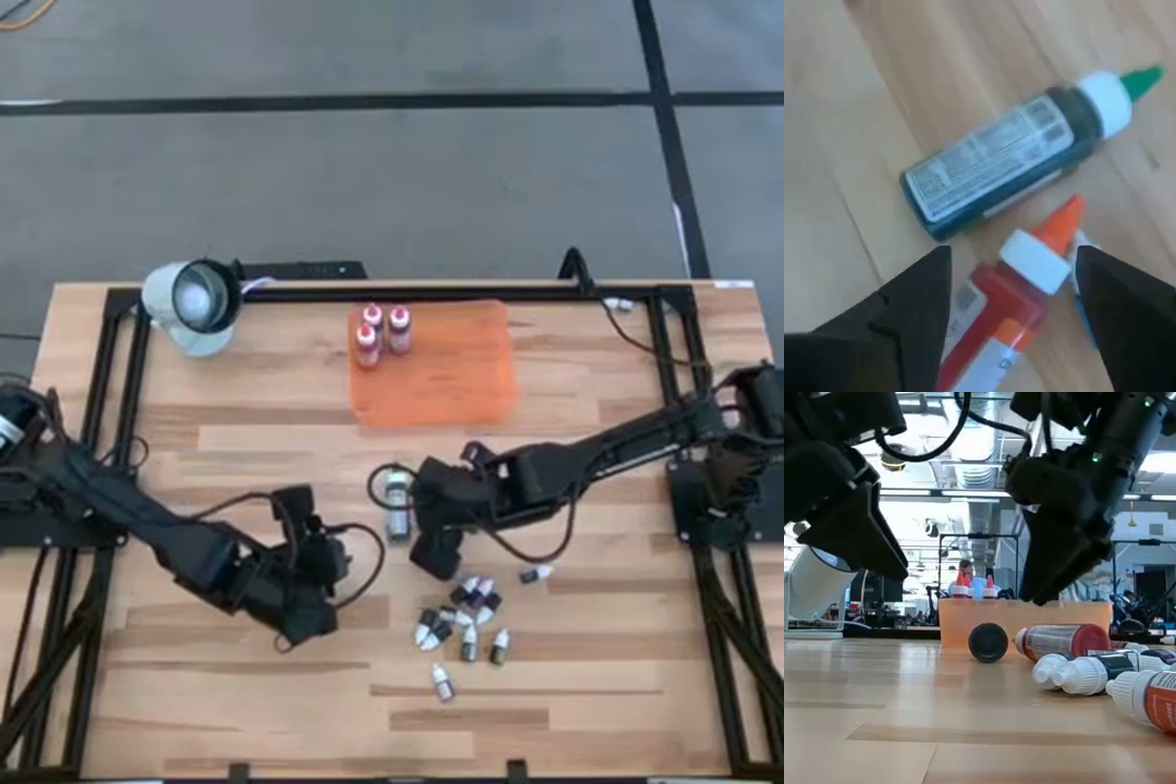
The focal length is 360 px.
Q1. pointing at the green food coloring bottle seen at (1007, 144): required horizontal and vertical move
Measure in centimeters.
A1. 0.0 left and 2.7 up

Q2. Compute the depth of the green food coloring bottle seen at (1007, 144) in camera coordinates. Measure in centimeters. Digits only.
A2. 13.6

